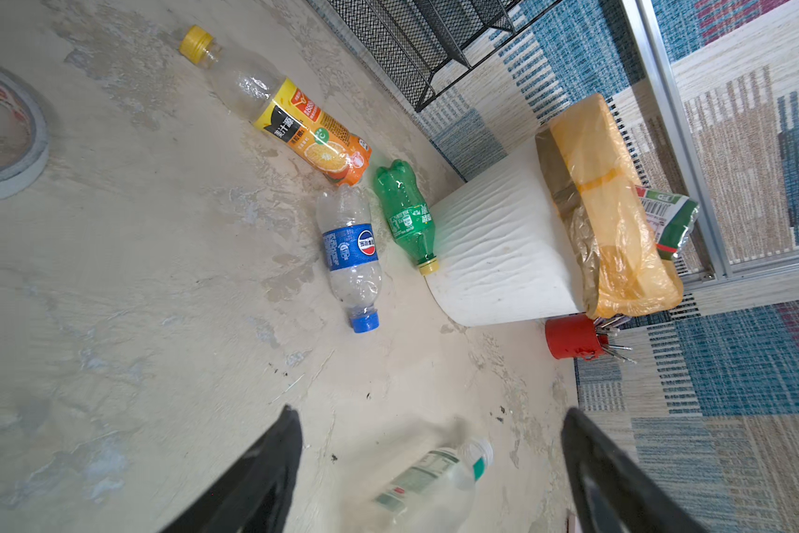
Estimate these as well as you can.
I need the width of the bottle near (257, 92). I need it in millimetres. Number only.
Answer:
59
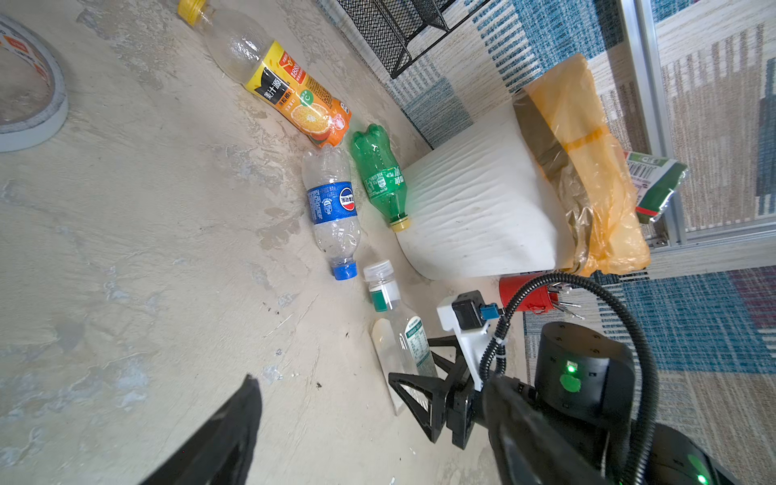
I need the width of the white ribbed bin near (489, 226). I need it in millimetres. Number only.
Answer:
233
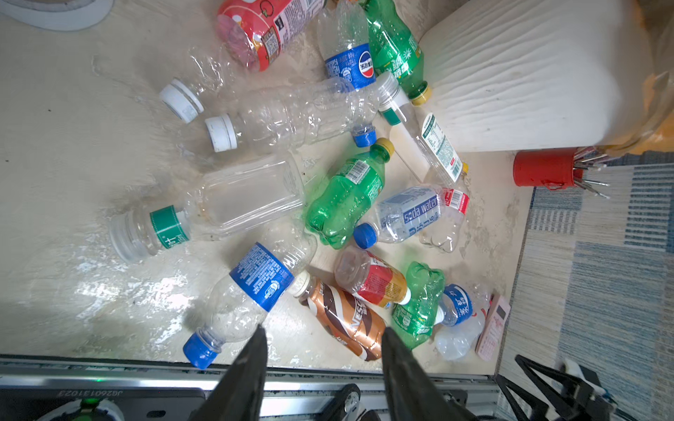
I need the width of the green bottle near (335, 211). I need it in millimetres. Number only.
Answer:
58
